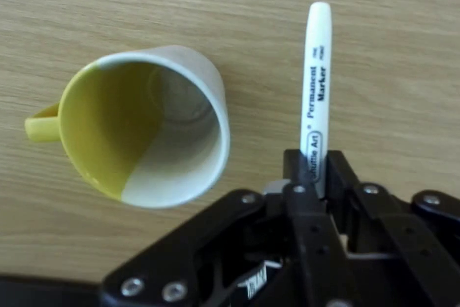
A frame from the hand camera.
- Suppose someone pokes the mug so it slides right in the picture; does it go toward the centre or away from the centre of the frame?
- toward the centre
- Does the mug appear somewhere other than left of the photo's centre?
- no
